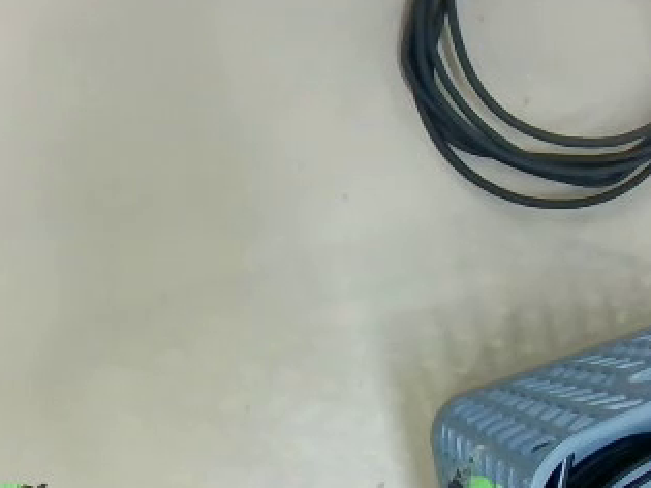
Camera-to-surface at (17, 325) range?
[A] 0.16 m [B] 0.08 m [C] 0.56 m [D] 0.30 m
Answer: D
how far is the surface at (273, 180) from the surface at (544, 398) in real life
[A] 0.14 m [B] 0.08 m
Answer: A
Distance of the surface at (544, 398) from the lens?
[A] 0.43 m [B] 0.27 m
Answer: B
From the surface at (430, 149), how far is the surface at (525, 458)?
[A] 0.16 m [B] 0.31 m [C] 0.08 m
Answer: A
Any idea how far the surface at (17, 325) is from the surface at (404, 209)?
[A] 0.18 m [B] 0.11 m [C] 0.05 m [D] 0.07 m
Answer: A
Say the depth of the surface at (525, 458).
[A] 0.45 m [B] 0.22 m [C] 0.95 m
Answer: B
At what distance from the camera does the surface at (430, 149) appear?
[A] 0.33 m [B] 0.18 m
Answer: A
